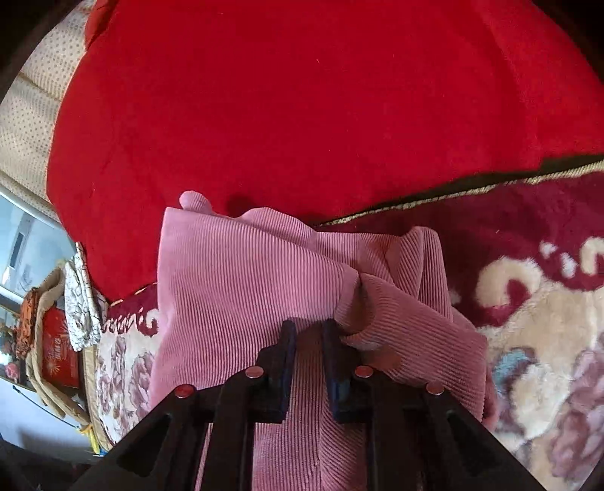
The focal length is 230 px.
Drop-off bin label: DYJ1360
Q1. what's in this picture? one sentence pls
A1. A black two-fingered gripper is at a piece of ribbed pink fabric lying on a floral blanket, with a big red cloth item behind it.

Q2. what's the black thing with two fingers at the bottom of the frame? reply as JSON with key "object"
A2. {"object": "gripper"}

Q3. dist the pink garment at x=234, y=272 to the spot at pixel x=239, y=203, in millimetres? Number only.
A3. 132

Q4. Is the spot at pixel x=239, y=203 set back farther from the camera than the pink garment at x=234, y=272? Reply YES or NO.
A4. YES

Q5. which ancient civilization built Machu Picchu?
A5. The Inca

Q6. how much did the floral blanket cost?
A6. Can't tell from the photo.

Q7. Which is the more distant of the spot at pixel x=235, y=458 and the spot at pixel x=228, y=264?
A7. spot at pixel x=228, y=264

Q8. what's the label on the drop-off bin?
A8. The drop-off bin label is DYJ1360.

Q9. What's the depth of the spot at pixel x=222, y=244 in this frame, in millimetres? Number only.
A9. 136

